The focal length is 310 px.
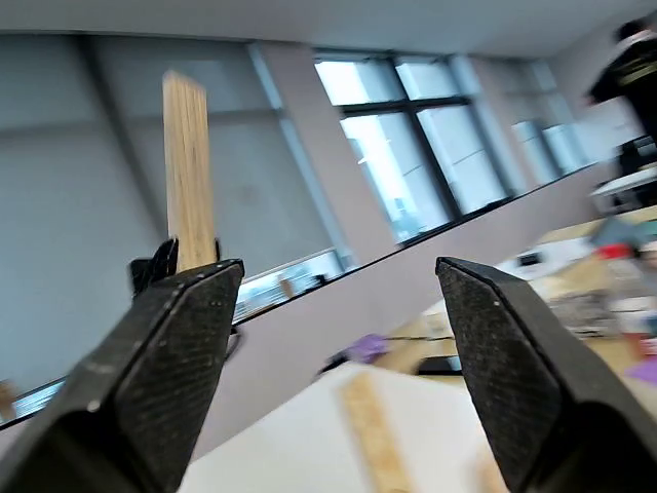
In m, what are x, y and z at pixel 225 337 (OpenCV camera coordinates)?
(-0.031, 0.022, 0.088)

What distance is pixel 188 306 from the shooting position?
68 millimetres

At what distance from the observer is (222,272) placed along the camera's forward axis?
0.09m

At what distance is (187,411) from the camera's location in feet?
0.22

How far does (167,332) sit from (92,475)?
2.4cm

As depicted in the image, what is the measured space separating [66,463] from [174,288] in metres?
0.03

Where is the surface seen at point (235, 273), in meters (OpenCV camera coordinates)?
(-0.030, 0.005, 0.096)

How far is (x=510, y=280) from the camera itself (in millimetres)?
71

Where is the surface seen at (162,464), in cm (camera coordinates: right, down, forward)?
(-3.3, 4.0, 6.1)

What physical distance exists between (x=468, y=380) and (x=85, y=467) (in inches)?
3.24

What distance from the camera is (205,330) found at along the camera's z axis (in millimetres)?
76

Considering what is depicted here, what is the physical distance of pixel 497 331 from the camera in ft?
0.22

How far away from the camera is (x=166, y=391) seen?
0.06m

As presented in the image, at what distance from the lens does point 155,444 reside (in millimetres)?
59

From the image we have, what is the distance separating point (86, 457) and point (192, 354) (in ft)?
0.08

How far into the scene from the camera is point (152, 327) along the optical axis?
6.0 centimetres

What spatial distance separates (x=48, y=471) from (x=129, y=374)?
0.051 feet
